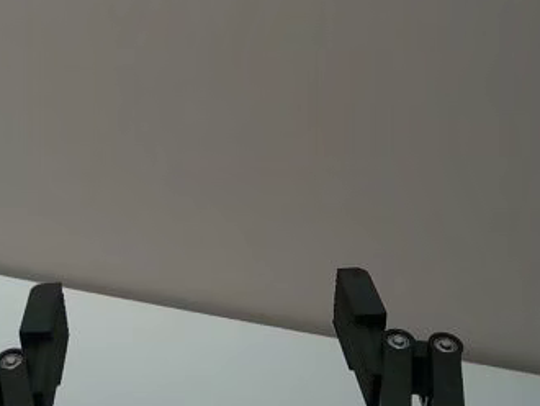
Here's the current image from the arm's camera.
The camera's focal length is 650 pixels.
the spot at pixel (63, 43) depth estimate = 401 mm
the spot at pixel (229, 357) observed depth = 453 mm
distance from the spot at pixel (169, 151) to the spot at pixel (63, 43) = 101 mm
